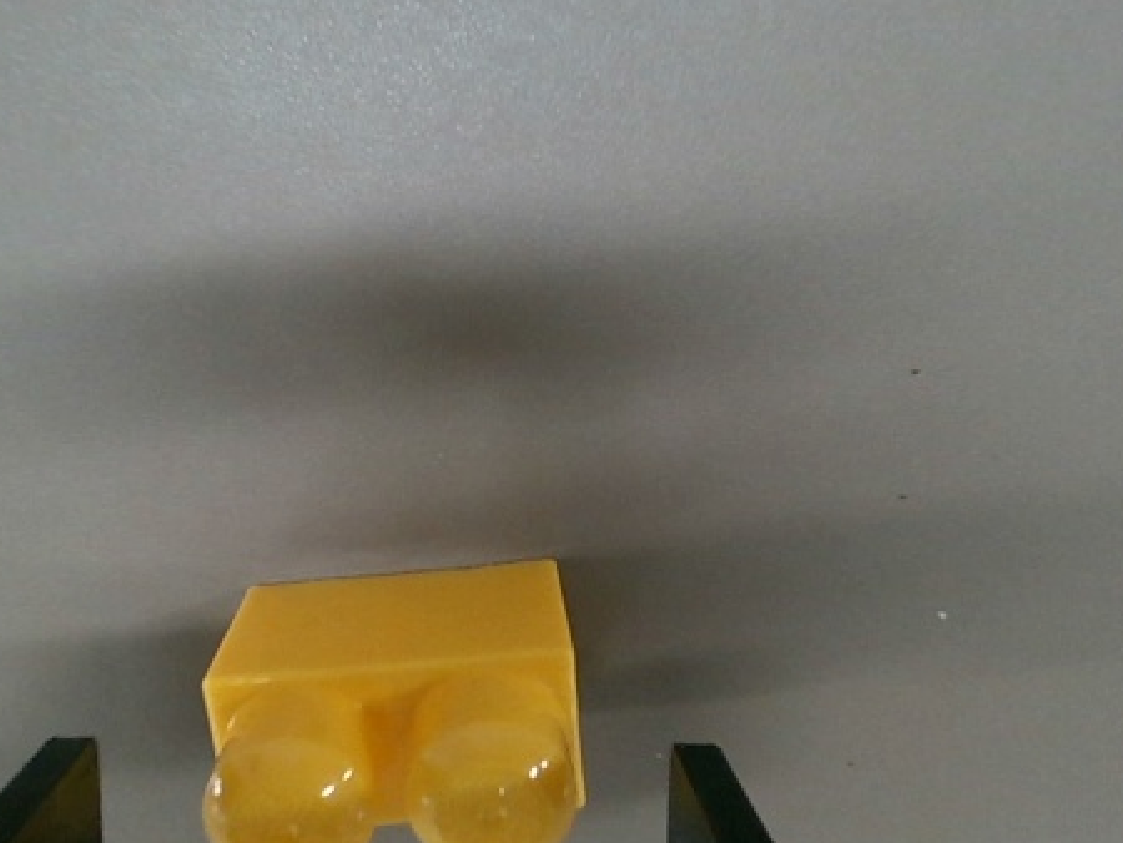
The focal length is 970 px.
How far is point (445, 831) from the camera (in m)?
0.147
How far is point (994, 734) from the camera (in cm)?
20.4
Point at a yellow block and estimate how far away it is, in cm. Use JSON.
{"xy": [373, 702], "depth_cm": 16.2}
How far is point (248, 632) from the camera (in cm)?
17.6
